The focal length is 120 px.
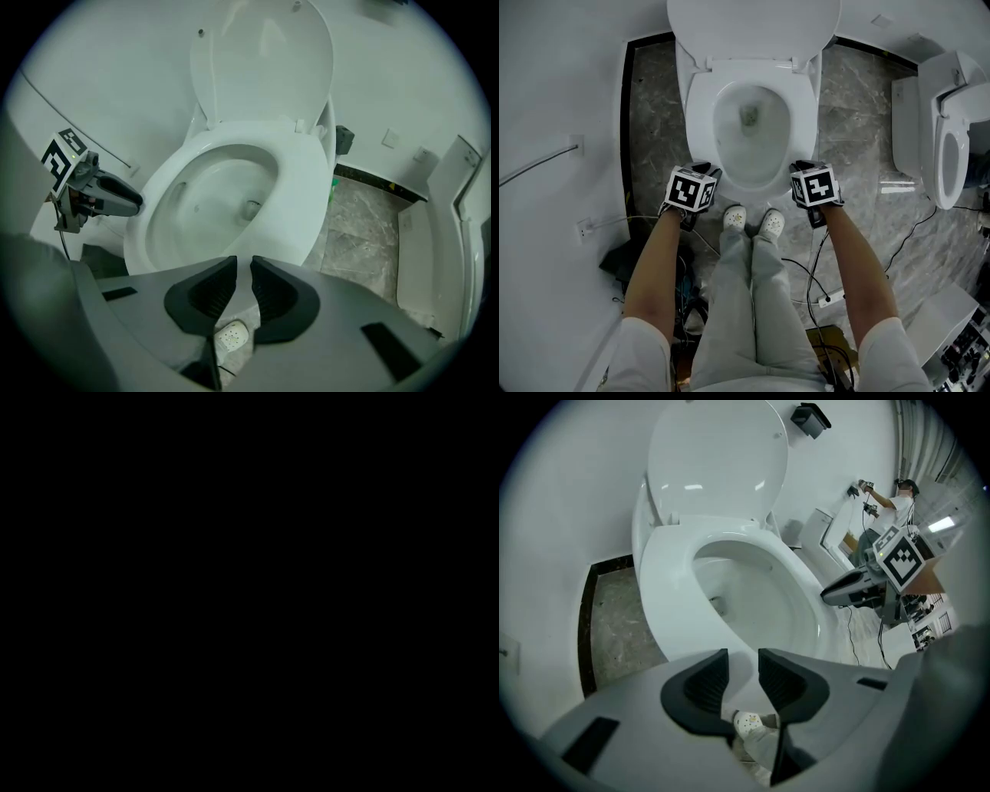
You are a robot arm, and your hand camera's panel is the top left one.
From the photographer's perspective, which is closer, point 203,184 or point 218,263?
point 218,263

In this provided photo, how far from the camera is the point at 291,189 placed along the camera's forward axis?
176 mm

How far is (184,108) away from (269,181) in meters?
0.842

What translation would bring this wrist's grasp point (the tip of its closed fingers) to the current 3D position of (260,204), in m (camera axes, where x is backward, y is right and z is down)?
(-0.329, 0.062, -0.028)

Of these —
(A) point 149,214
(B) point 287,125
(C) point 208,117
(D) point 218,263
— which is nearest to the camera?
(D) point 218,263

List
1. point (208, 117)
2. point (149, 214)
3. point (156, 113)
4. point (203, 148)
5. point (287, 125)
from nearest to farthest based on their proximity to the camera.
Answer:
point (149, 214)
point (287, 125)
point (203, 148)
point (208, 117)
point (156, 113)

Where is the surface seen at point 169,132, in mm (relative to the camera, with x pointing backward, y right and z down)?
(-629, -503, -434)

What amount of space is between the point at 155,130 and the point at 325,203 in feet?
2.881

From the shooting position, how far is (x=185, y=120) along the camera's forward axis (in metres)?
0.698

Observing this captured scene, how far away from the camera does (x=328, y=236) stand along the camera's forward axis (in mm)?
478

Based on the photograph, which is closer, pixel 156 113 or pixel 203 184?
pixel 203 184

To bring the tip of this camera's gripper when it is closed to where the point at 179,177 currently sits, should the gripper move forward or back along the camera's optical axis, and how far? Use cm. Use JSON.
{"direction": "forward", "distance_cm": 16.7}

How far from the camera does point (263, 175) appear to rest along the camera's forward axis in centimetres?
34.5

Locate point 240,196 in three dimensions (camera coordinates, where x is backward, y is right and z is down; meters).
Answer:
(-0.421, -0.017, -0.004)

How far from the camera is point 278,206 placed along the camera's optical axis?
0.165 metres

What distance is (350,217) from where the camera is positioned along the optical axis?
497 mm

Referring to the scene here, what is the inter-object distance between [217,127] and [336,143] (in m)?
0.416

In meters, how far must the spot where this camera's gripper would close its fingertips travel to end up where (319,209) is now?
0.134

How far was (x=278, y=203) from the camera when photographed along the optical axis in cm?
16.7

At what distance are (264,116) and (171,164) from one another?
0.891 ft

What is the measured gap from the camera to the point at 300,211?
6.35 inches

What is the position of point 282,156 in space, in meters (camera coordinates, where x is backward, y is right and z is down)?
(-0.211, 0.071, -0.079)

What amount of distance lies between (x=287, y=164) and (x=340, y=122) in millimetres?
532

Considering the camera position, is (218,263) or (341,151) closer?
(218,263)

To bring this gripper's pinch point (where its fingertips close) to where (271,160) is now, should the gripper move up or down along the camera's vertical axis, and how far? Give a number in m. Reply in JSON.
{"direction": "up", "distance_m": 0.135}

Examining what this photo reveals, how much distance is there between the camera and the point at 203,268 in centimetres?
8.0

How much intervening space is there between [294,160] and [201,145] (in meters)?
0.241
